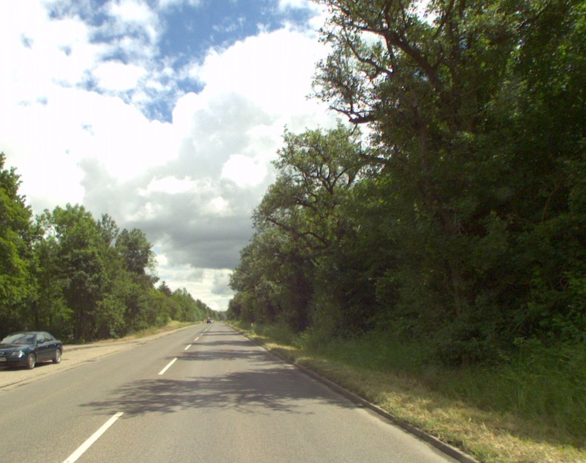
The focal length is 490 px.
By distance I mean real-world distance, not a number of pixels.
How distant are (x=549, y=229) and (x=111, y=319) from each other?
129 ft

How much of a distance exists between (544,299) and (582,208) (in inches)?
73.0

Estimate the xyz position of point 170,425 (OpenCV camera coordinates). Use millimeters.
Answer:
(-1768, 2740, 6572)

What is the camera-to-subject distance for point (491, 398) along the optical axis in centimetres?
874

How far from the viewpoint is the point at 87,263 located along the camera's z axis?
131 feet

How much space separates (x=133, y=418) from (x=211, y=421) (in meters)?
1.31

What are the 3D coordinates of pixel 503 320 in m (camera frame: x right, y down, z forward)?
(4.24, 1.90, 10.93)

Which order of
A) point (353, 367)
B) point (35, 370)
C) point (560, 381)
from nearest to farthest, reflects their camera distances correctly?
point (560, 381), point (353, 367), point (35, 370)

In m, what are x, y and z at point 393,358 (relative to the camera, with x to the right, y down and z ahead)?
(2.80, 3.66, 14.43)

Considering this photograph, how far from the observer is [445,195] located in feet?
37.7

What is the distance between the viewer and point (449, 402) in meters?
8.13

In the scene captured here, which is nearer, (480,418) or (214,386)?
(480,418)

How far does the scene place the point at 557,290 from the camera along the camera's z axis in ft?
33.5

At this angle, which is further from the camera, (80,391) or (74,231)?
(74,231)

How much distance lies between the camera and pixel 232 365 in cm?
1552

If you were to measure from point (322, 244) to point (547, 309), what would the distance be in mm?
13615

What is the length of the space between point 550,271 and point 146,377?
958cm

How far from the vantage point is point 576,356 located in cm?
722

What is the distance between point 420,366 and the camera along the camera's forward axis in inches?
524

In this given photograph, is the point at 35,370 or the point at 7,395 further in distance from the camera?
the point at 35,370

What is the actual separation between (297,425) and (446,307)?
22.5 ft

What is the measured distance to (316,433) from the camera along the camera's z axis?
642 centimetres

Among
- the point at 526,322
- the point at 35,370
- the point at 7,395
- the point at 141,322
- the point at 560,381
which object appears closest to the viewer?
the point at 560,381
